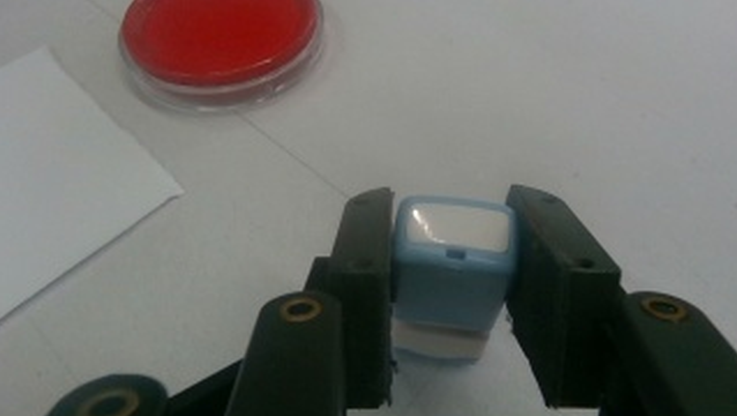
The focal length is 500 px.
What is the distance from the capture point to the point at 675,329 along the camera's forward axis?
0.06 metres

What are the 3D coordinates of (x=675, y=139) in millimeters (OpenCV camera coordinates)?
(117, -26, 182)

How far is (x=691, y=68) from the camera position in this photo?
20.2cm

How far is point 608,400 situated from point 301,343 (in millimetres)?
45

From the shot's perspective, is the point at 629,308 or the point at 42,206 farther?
the point at 42,206

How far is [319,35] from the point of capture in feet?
0.71

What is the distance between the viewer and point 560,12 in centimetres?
22.4

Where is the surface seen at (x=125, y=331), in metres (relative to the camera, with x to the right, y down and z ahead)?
(-0.069, 0.036, 0.150)

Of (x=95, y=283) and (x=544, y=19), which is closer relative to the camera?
(x=95, y=283)

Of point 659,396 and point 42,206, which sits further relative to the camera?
point 42,206

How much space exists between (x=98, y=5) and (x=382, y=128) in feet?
0.49

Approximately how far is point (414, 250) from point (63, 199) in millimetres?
142

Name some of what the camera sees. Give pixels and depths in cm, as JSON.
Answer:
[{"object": "red dish", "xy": [220, 31], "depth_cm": 20.2}, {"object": "stamp", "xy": [451, 271], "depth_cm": 8.8}]

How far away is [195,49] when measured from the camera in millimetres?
197

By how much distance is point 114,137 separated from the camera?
0.625 ft

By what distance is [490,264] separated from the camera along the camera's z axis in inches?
3.42

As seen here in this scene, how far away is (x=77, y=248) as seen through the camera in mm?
166

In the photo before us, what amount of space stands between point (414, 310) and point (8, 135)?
0.18 metres
